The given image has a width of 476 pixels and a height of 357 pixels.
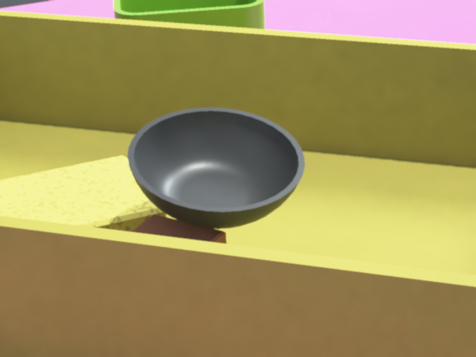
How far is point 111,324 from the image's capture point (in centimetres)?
54.3

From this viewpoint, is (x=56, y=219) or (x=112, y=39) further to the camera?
(x=112, y=39)

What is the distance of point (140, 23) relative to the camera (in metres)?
0.766

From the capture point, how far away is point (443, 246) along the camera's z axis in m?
0.651

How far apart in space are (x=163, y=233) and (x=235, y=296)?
0.086m

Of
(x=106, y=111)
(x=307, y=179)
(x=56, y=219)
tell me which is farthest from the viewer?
(x=106, y=111)

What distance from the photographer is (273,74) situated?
2.458 ft

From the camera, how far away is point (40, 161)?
764 mm

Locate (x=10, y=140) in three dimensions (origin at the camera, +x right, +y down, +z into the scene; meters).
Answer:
(-0.143, -0.024, 0.795)

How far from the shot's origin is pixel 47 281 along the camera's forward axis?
1.785 ft

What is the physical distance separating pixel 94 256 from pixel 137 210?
110 millimetres

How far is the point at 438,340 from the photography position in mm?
494

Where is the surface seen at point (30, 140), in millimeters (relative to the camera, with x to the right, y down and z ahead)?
(-130, -24, 793)

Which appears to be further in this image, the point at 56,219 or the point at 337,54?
the point at 337,54

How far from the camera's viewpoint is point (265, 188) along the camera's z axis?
618mm

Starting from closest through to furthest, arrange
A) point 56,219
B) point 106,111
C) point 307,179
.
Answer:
point 56,219 < point 307,179 < point 106,111

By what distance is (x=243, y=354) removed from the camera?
528 millimetres

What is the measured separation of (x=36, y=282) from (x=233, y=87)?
25.2cm

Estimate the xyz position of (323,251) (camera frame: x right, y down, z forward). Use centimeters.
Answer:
(4.4, 3.8, 65.2)

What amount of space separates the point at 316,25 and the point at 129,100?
9.21 inches

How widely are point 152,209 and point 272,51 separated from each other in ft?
0.498

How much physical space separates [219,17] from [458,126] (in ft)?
0.606
